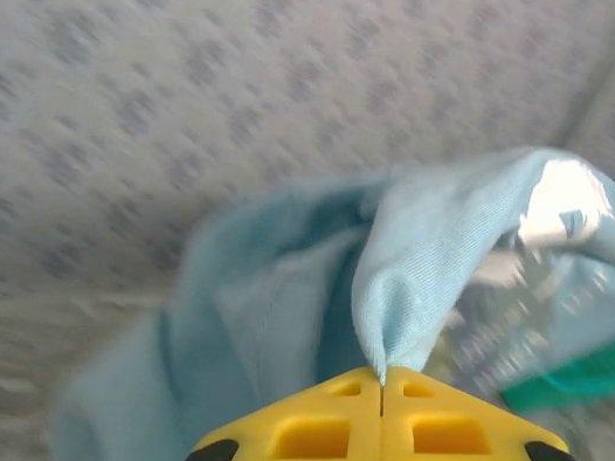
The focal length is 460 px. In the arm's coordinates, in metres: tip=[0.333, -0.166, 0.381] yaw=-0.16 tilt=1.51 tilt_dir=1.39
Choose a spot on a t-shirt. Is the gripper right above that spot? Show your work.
T-shirt: pixel (439, 252)
Going straight down, the gripper lands at: (380, 394)
Gap right in the image: about 0.008 m
Gap up in the image: about 0.032 m
Image right, in the arm's axes = (cos(yaw), sin(yaw)) = (cos(-0.16), sin(-0.16)) = (0.987, -0.159)
Image up, in the arm's axes = (-sin(yaw), cos(yaw)) = (0.159, 0.987)
Move = gap right * image right + gap up * image up = 0.008 * (0.987, -0.159) + 0.032 * (0.159, 0.987) = (0.013, 0.030) m
Target = tip + move = (0.333, -0.166) + (0.013, 0.030) = (0.346, -0.136) m
Distance to move = sqrt(0.013^2 + 0.030^2) = 0.033 m
Lined up (within 0.02 m)? 0.033 >= 0.02, so no
